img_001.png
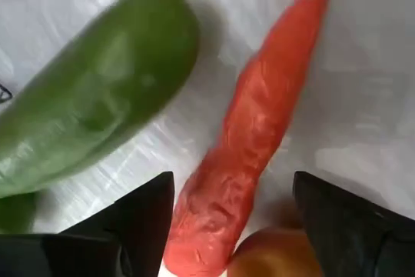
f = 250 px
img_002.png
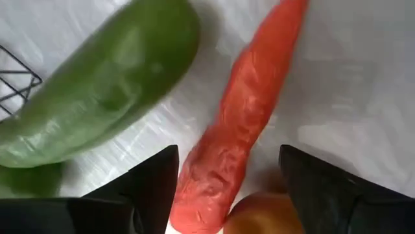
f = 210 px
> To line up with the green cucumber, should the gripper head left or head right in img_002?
Left.
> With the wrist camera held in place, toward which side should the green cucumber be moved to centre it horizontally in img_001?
Right.
